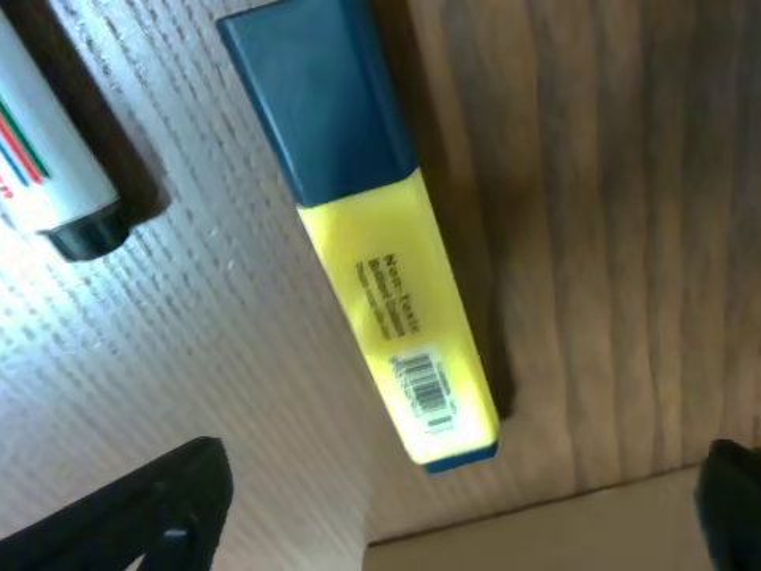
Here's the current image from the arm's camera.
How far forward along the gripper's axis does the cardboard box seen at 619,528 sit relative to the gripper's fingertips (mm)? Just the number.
40

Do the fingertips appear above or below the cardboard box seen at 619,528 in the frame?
above

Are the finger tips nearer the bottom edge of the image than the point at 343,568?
no

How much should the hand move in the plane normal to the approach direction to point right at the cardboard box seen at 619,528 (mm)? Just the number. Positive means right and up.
[+51, -66]

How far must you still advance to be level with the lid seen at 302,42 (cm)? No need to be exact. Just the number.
2

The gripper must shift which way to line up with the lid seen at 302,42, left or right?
left

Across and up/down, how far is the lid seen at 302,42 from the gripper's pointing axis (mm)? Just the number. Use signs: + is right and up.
[-24, +71]

